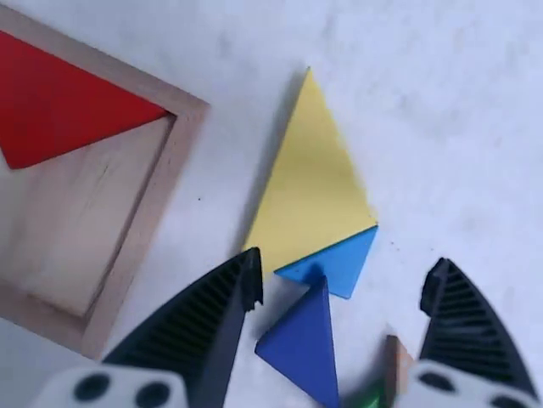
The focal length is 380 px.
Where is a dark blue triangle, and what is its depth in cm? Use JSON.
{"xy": [305, 349], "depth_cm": 16.5}
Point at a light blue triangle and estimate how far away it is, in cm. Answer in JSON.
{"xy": [337, 258], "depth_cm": 16.2}
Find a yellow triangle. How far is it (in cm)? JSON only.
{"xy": [314, 191], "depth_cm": 15.9}
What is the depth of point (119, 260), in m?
0.169
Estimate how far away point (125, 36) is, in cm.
16.2
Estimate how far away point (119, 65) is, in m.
0.154
